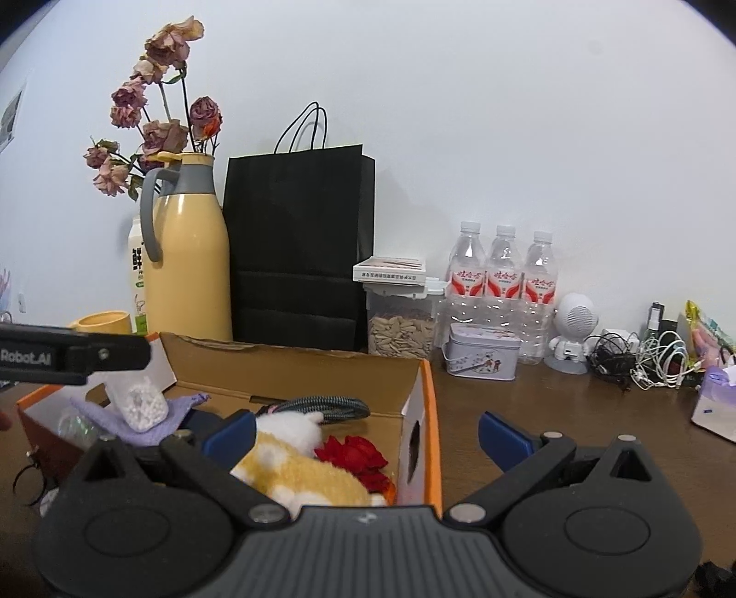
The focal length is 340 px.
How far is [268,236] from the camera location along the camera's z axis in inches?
20.51

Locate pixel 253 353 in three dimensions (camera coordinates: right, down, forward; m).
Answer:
(-0.127, 0.023, 0.362)

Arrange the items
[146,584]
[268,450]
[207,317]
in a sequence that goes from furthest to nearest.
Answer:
[207,317] → [268,450] → [146,584]

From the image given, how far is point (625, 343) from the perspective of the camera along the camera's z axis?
0.456 m

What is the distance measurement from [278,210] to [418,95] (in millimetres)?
330

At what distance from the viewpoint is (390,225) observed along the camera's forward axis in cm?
58.4

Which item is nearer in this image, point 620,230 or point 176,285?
point 176,285

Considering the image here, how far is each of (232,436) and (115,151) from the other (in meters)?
0.748

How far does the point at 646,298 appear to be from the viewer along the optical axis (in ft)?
1.665

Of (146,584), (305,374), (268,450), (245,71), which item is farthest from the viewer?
(245,71)

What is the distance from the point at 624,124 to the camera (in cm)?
42.5

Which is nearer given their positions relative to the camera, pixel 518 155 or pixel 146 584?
pixel 146 584

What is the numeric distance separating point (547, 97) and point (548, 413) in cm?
54.9

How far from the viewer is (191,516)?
50mm

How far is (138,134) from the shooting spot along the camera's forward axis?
2.051 ft

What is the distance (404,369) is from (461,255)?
28.5 centimetres

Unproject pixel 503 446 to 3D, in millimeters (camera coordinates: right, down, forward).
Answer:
(47, 40, 110)

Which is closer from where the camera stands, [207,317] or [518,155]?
[207,317]

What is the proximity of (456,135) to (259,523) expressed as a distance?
62.3 cm

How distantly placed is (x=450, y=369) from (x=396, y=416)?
15.6 cm

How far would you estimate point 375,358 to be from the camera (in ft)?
1.130

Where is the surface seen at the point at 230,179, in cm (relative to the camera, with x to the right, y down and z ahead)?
(-23.8, -26.3, 51.2)

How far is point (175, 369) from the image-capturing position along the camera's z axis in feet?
1.259
